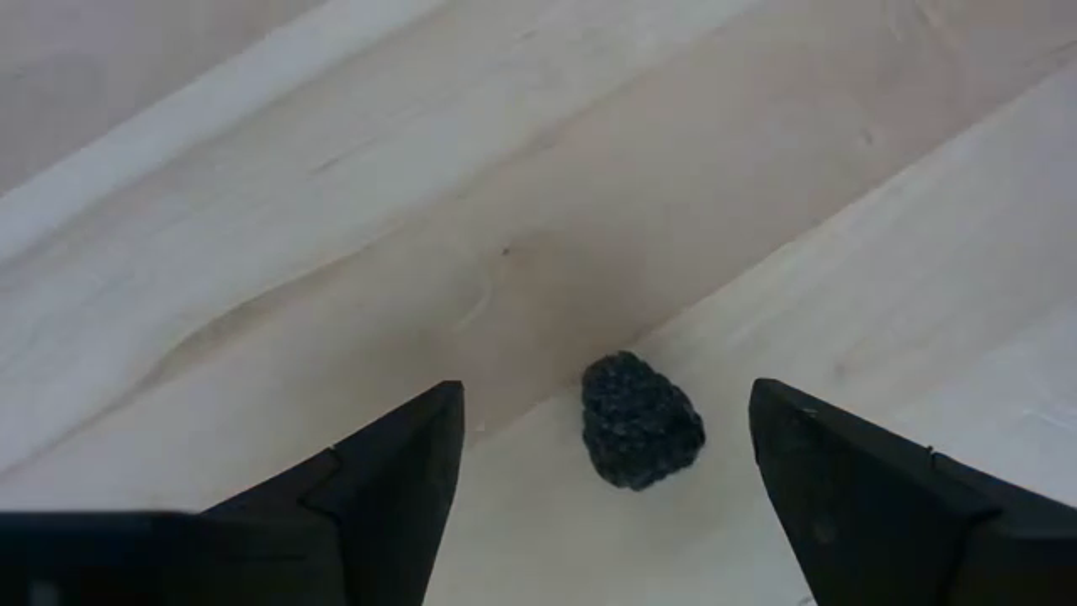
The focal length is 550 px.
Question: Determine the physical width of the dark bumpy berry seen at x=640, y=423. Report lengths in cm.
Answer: 2.3 cm

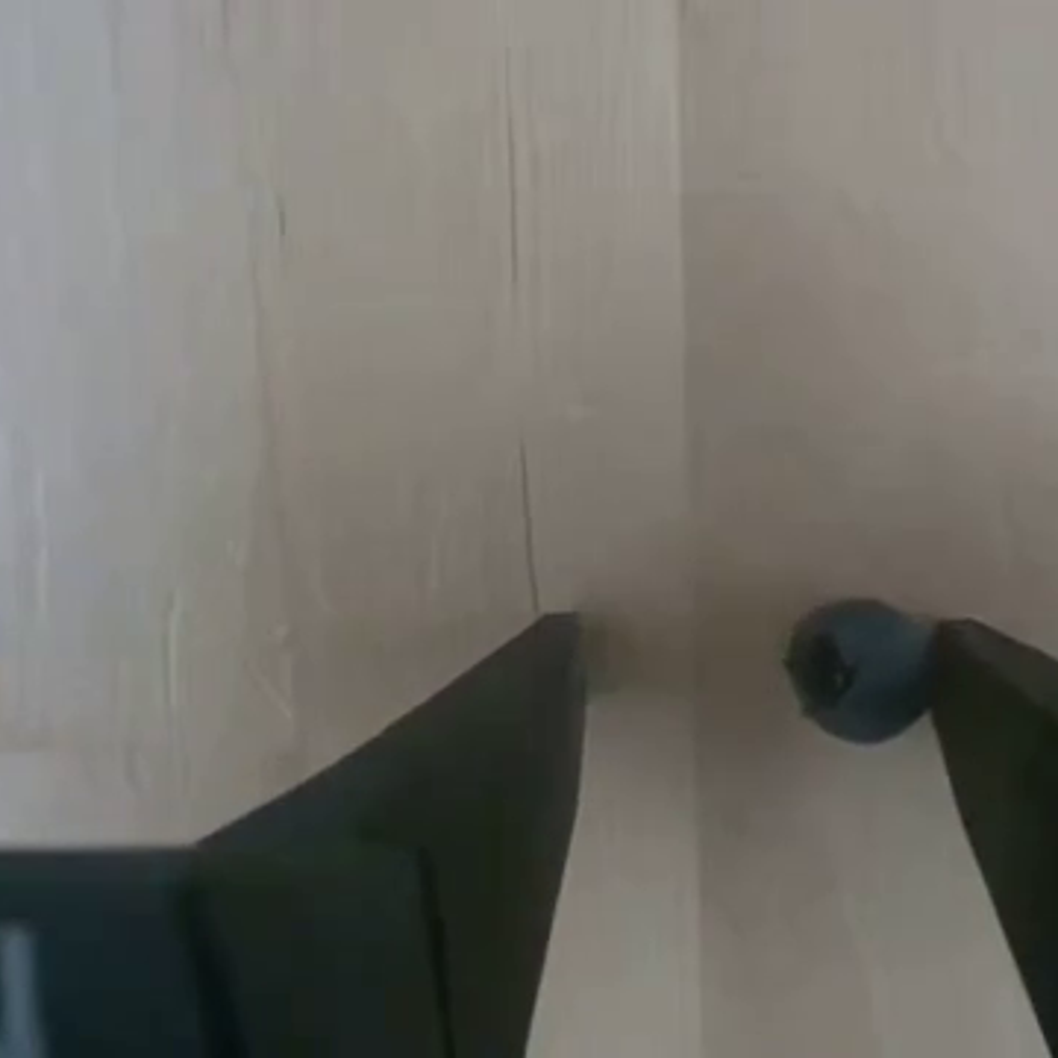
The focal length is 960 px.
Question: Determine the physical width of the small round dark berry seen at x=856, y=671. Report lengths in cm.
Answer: 1.4 cm

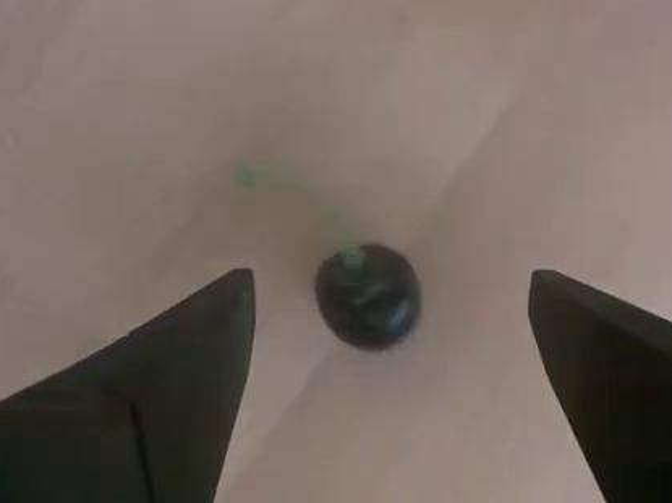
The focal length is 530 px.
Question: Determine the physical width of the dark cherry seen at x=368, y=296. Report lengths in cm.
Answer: 2.6 cm

